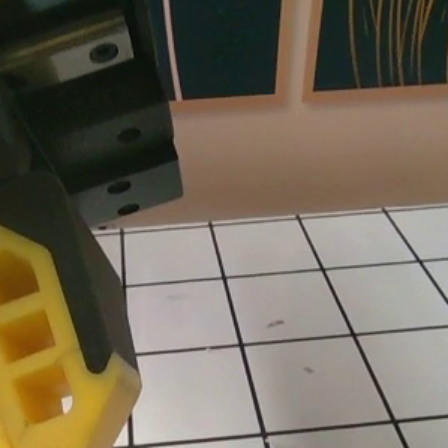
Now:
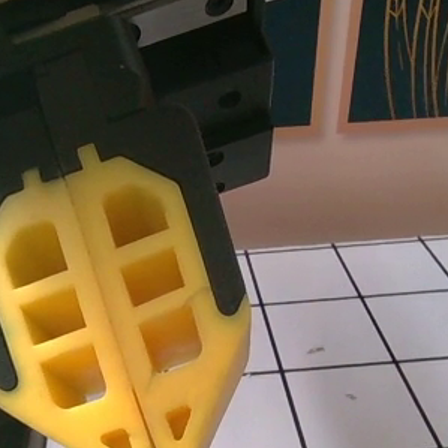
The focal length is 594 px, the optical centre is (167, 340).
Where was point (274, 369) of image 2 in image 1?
[234, 343]
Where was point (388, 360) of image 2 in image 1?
[347, 333]
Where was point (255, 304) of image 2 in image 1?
[217, 279]
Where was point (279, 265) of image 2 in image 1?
[243, 238]
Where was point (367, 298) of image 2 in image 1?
[329, 271]
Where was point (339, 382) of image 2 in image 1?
[297, 356]
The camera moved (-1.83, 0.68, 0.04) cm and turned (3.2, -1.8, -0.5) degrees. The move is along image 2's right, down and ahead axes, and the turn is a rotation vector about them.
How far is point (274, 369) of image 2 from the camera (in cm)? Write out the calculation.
Same point in image 1: (234, 343)
Lens distortion: small
Corrected for the turn = (234, 343) rotated by (-3.2, 1.8, 0.5) degrees = (253, 377)
Disparity in x = 253 - 274 = -21 px
Pixels from centre = 253 - 167 = 86 px
Depth = (focal length * move right - pixels from centre * move ahead) / disparity = (594 * (-1.83) - 86 * 0.04) / (-21) = (-1087.02 - 3.44) / (-21) = -1090.46 / (-21) = 51.9 cm
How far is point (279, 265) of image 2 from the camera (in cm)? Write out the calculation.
Same point in image 1: (243, 238)
Lens distortion: small
Corrected for the turn = (243, 238) rotated by (-3.2, 1.8, 0.5) degrees = (262, 272)
Disparity in x = 262 - 279 = -17 px
Pixels from centre = 262 - 167 = 95 px
Depth = (focal length * move right - pixels from centre * move ahead) / disparity = (594 * (-1.83) - 95 * 0.04) / (-17) = (-1087.02 - 3.8) / (-17) = -1090.82 / (-17) = 64.2 cm
